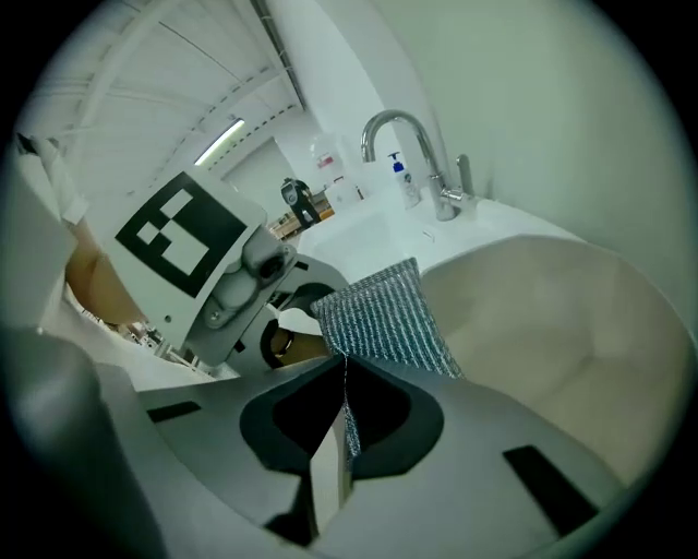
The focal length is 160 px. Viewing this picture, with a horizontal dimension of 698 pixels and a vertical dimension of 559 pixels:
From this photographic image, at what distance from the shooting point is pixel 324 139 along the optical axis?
1302 millimetres

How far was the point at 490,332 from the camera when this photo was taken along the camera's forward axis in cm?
14.7

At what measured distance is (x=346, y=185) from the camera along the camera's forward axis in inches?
59.87

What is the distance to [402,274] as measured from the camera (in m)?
0.125

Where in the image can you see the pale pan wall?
(546,328)

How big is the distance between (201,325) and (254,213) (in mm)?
78

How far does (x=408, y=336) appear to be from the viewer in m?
0.111

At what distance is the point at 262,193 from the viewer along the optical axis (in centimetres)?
348.3

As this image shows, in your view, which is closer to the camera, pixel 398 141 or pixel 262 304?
pixel 262 304

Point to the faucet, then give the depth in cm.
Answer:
(426,145), 25.7 cm

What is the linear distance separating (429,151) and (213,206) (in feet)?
1.213

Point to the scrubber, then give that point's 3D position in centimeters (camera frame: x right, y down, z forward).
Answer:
(383, 318), at (2.6, 3.2, 11.9)

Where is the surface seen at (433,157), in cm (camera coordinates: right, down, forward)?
(17.3, -24.0, 27.2)

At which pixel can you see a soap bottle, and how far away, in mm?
(404, 179), 427 mm

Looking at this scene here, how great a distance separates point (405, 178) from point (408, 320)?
0.459m

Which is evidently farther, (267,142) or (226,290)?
(267,142)

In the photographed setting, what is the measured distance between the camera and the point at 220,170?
311.1 centimetres

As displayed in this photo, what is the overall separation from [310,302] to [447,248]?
289 mm

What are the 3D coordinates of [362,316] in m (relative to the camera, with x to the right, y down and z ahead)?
(0.011, 0.031, 0.124)

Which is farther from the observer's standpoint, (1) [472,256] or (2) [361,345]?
(1) [472,256]

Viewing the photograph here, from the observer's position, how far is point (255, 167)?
3.203m
